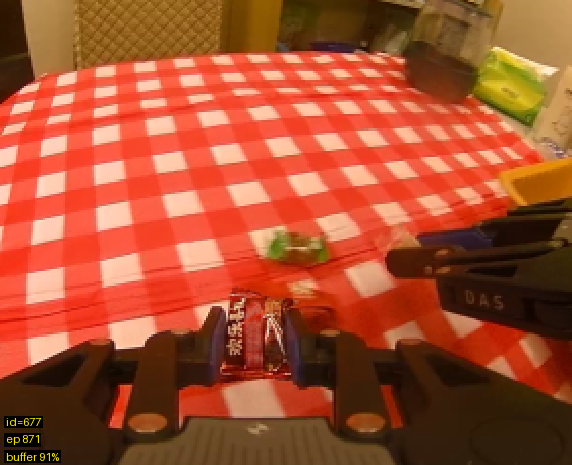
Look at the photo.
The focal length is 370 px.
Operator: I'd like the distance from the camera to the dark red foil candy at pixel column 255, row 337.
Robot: 13.7 cm.
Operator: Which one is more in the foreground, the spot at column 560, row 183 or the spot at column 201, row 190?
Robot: The spot at column 201, row 190.
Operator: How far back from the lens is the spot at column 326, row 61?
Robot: 53.6 cm.
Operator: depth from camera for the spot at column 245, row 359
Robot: 13.2 cm.
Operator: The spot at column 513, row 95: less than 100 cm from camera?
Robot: Yes.
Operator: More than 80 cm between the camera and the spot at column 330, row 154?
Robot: No.
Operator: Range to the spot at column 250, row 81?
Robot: 44.5 cm.
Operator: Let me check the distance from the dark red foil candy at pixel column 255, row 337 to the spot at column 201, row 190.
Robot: 18.4 cm.
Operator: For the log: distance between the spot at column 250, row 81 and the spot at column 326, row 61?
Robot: 16.1 cm.
